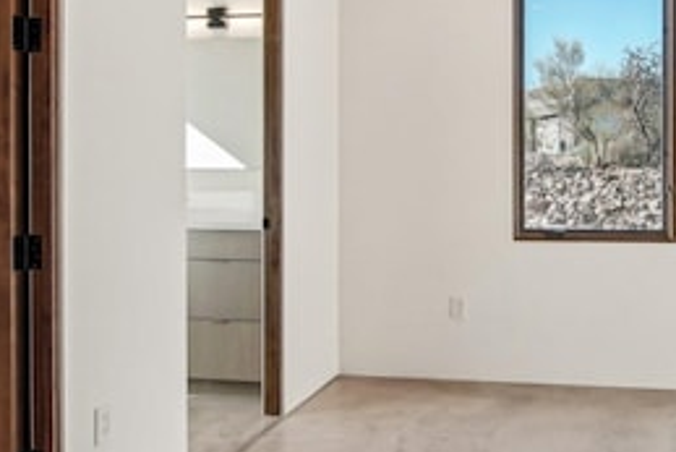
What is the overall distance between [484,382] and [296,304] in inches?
45.7

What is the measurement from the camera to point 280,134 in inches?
154

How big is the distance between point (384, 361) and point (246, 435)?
3.53 feet

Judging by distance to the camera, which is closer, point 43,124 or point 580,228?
point 43,124

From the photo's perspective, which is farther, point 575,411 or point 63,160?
point 575,411

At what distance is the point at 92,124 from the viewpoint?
2622 mm

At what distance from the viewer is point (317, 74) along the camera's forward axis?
14.1 feet

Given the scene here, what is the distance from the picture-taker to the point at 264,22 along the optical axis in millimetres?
3865

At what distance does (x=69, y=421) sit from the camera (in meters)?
2.64

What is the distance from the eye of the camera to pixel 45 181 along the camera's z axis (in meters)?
2.53

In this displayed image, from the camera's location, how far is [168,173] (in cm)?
301

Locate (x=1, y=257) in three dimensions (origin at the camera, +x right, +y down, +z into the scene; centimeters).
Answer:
(-93, 7, 254)

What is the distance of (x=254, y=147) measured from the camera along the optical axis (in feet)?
16.1

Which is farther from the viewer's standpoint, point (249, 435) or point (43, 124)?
point (249, 435)

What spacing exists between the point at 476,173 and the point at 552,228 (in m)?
0.53

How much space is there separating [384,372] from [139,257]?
214 centimetres

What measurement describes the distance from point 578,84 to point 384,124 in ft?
3.73

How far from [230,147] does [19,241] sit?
249 centimetres

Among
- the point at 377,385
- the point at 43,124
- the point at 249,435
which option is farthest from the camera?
the point at 377,385

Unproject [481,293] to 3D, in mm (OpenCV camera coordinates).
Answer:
(832, 384, 4415)

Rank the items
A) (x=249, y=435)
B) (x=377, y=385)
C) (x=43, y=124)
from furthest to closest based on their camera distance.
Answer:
(x=377, y=385) → (x=249, y=435) → (x=43, y=124)

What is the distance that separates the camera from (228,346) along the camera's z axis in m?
4.58

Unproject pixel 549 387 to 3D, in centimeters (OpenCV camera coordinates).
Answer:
(118, 89, 425)
